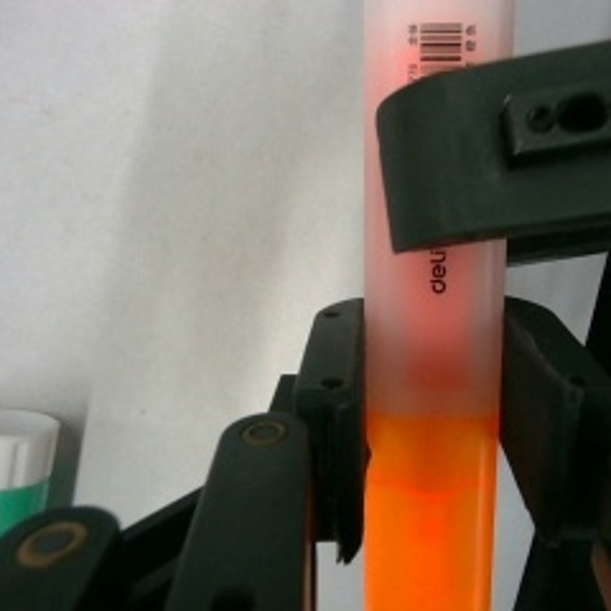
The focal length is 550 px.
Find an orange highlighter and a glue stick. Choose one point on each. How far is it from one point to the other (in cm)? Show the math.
Orange highlighter: pixel (434, 288), depth ≈ 7.9 cm
Glue stick: pixel (1, 441), depth ≈ 14.1 cm
Gap across the image ≈ 11.2 cm
Depth gap = 14.1 − 7.9 = 6.2 cm
Distance = √(gap across the image² + depth gap²) = √(11.2² + 6.2²) = 12.8 cm
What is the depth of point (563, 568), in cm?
21.2
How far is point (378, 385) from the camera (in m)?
0.084
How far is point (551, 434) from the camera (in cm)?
7.2
